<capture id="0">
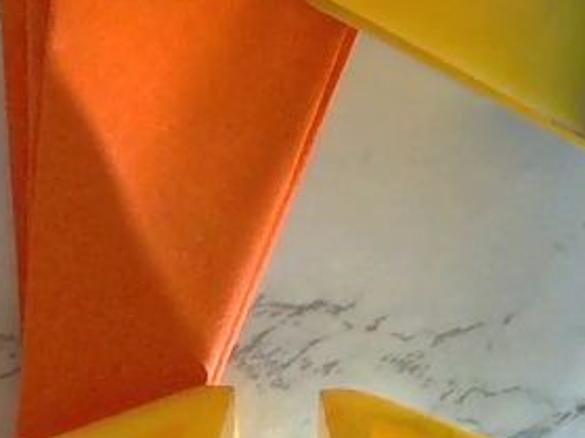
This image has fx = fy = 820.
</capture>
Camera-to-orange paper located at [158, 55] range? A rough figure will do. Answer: 8 centimetres.
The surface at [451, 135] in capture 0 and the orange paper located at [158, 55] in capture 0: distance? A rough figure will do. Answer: 4 centimetres.
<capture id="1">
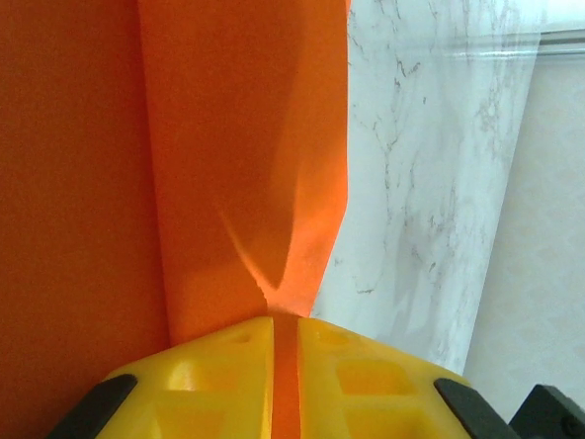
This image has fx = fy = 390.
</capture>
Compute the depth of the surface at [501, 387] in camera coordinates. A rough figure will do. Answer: 62 centimetres.
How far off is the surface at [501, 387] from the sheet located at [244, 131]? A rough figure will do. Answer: 71 centimetres.
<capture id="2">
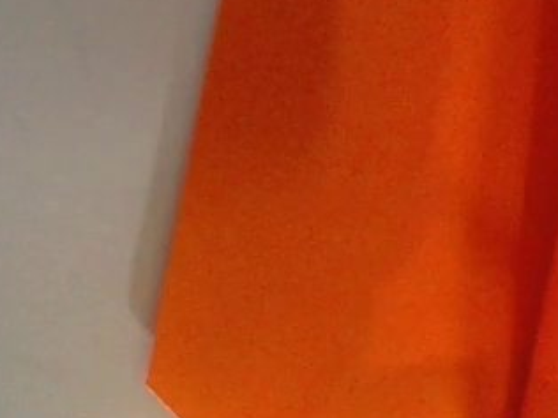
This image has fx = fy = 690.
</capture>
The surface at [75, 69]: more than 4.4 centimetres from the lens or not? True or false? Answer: True.
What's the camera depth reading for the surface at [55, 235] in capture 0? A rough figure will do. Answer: 8 centimetres.
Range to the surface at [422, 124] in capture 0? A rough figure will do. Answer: 10 centimetres.
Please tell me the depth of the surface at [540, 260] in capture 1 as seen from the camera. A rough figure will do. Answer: 62 centimetres.
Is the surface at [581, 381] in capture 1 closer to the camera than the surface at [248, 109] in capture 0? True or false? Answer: False.
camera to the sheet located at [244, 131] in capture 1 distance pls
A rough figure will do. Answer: 8 centimetres.
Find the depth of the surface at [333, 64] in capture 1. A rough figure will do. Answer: 9 centimetres.
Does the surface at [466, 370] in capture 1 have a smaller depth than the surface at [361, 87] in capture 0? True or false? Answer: False.
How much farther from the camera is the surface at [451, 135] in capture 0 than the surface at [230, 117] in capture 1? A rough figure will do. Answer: 3 centimetres.
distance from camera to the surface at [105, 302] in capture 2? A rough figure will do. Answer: 7 centimetres.
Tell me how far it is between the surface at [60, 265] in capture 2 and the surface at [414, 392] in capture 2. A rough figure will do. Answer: 5 centimetres.
